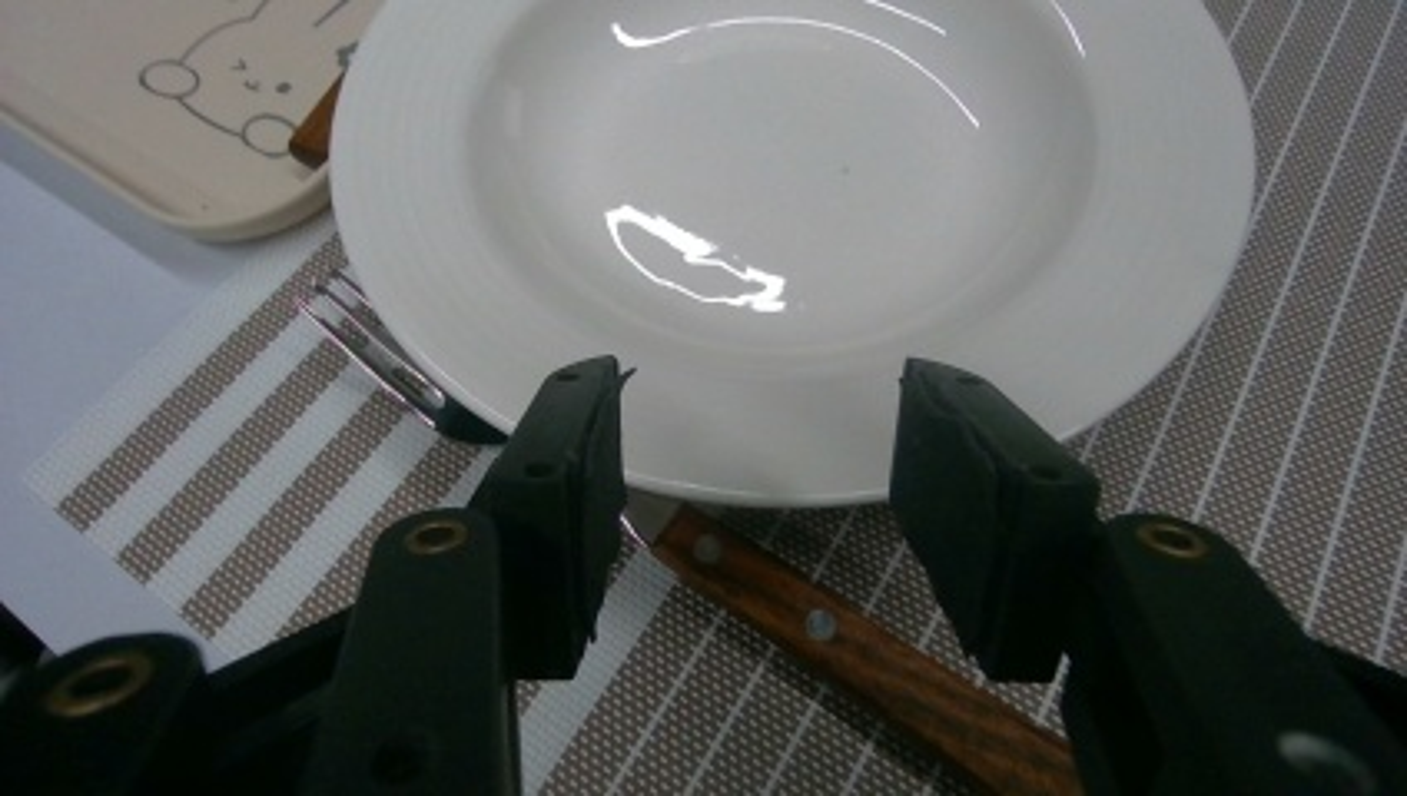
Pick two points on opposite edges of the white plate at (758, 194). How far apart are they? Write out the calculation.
Real span ≈ 18.5 cm
Edges: (350, 252), (1236, 252)
Span in pixels = 1236 - 350 = 886 px
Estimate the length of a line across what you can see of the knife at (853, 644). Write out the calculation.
Real span ≈ 1.4 cm
Edges: (829, 682), (869, 621)
Span in pixels = √((869 - 829)² + (682 - 621)²) = 73 px
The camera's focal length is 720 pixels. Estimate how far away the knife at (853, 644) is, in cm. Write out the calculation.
Depth = focal length · real span / span in pixels = 720 · 1.4 / 73 = 13.8 cm
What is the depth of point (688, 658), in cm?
15.2
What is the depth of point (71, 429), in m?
0.182
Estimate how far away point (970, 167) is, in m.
0.187
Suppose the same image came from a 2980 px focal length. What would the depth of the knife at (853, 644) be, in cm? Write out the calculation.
Depth = focal length · real span / span in pixels = 2980 · 1.4 / 73 = 57.2 cm
